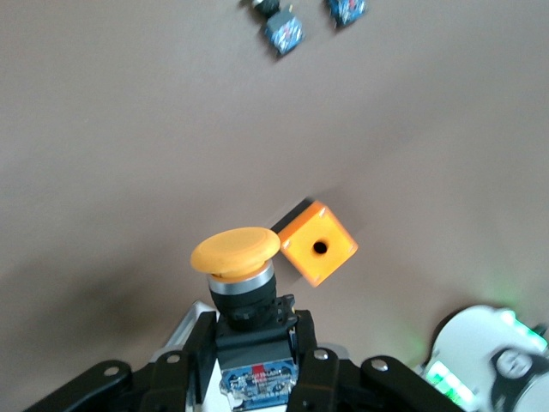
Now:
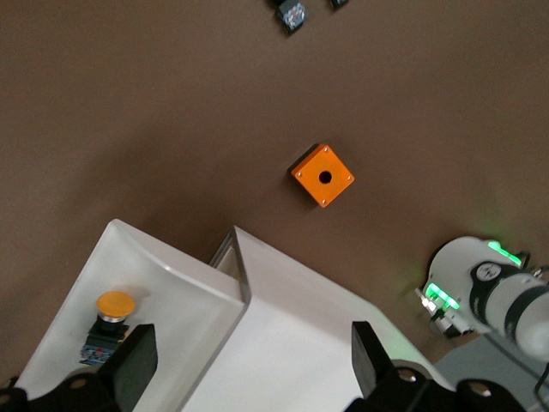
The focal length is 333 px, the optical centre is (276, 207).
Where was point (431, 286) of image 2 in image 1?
[437, 365]
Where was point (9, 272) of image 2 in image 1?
out of view
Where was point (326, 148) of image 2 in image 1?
[322, 210]
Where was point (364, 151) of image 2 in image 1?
[365, 208]
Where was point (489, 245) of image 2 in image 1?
[504, 318]
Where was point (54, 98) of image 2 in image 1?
out of view
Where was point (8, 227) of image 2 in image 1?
out of view
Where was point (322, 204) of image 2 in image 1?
[316, 281]
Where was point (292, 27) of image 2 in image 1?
[283, 49]
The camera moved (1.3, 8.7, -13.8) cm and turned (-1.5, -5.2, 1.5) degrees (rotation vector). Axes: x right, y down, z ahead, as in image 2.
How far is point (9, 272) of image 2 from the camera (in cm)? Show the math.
In image 1: out of view, so can't triangulate
Depth ≈ 56.8 cm
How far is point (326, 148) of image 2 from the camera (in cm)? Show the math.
In image 1: (322, 210)
Lens distortion: small
Without the rotation = (322, 210) rotated by (1.5, 5.2, -1.5) degrees = (353, 200)
Parallax in y = 200 - 148 = 52 px
Pixels from centre = 200 - 207 = -7 px
Depth = (focal length · move down - pixels from centre · move ahead) / parallax = (333 · 8.7 - (-7) · (-13.8)) / 52 = (2897.1 - 96.6) / 52 = 2800.5 / 52 = 53.9 cm
